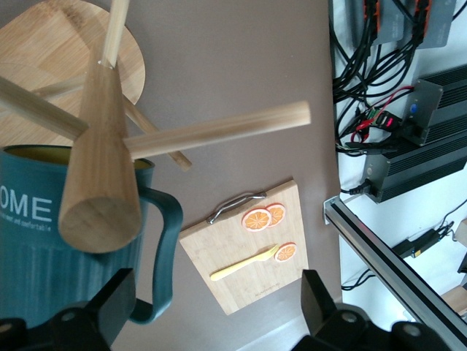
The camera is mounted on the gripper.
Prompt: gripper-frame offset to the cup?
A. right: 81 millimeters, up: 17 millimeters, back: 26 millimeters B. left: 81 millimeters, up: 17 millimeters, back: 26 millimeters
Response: B

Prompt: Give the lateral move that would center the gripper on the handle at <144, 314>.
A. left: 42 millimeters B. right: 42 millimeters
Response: A

